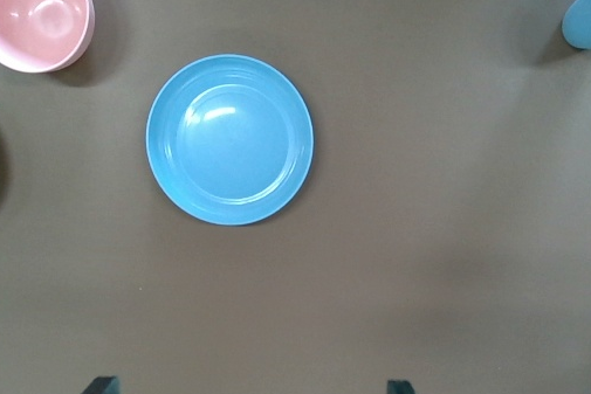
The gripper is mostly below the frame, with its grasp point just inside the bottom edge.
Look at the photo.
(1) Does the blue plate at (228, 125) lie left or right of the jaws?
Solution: Left
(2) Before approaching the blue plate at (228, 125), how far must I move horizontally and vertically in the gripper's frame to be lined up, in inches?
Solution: Left: 2.2 in / up: 5.4 in
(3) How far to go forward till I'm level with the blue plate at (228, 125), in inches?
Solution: Approx. 16.1 in
